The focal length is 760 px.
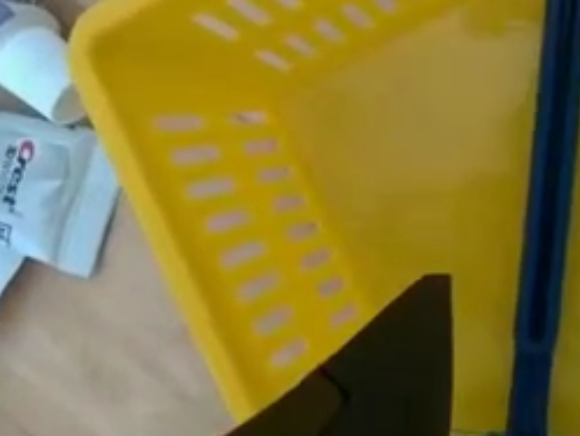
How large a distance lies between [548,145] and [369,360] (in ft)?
0.32

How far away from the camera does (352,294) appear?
180 millimetres

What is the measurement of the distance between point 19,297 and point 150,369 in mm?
41

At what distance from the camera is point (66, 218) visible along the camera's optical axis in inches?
8.15

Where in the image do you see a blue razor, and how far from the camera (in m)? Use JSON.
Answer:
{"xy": [548, 180], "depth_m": 0.159}

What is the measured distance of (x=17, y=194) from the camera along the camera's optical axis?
0.20m

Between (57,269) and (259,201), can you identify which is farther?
(57,269)

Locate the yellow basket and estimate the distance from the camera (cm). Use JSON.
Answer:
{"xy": [171, 15], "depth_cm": 13.9}

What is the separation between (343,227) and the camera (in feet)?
0.60

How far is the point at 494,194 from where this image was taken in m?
0.17

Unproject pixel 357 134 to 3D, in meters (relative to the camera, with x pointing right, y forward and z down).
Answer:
(0.016, 0.180, -0.020)

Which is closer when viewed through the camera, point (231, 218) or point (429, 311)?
point (429, 311)

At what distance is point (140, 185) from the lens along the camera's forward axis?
13.7cm

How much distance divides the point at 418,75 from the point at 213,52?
0.05 metres

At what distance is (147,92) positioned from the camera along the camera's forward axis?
14.7 cm

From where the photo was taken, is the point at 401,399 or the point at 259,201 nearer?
the point at 401,399

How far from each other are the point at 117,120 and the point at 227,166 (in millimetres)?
27

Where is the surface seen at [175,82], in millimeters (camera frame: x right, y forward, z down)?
(-22, 155, -27)

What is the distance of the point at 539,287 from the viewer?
0.537ft
